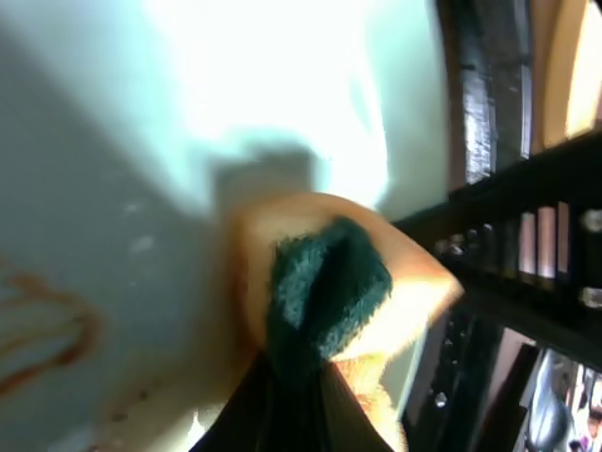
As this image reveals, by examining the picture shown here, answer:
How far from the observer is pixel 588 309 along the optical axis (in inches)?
4.34

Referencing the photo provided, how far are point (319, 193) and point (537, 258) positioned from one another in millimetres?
70

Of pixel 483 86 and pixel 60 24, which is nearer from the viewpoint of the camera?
pixel 60 24

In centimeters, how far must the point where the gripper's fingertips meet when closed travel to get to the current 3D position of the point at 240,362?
1.3

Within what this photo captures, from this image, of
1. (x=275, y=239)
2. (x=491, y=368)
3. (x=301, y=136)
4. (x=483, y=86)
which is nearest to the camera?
(x=275, y=239)

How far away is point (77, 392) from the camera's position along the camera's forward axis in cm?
7.3

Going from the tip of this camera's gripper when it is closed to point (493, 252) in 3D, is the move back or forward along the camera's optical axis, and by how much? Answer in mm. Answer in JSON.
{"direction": "forward", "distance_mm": 32}

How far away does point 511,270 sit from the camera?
12.9cm

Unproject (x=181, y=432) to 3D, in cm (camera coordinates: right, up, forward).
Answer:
(-2.7, -4.6, 9.0)

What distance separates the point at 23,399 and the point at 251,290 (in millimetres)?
43

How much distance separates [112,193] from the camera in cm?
7.2

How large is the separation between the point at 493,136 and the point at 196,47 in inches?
7.18

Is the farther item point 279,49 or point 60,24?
point 279,49

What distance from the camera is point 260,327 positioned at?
81mm

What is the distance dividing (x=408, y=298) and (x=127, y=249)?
62mm

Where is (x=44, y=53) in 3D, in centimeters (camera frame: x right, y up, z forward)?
(-3.9, 2.6, 6.0)

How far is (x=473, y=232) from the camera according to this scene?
12.7 cm

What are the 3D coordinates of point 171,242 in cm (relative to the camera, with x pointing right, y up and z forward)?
(-2.6, -0.3, 8.2)

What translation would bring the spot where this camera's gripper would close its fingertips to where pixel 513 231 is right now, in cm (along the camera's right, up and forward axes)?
(6.5, 3.2, 2.5)

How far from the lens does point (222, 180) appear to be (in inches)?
3.53

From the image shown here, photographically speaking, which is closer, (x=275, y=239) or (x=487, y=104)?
(x=275, y=239)

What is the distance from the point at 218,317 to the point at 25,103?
0.186 feet

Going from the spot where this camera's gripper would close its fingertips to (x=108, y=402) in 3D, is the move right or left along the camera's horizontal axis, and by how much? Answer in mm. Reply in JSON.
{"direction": "left", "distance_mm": 35}

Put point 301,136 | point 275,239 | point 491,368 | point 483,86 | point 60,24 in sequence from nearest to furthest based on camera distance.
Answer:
point 60,24 → point 275,239 → point 301,136 → point 483,86 → point 491,368

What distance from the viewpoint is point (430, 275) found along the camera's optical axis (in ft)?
0.327

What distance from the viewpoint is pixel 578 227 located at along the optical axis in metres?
0.106
